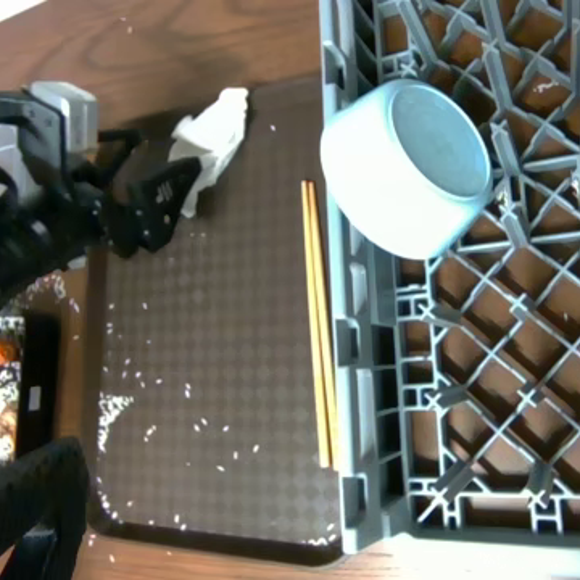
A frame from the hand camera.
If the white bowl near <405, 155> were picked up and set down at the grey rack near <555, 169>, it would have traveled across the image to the right.
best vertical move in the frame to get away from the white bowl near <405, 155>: down
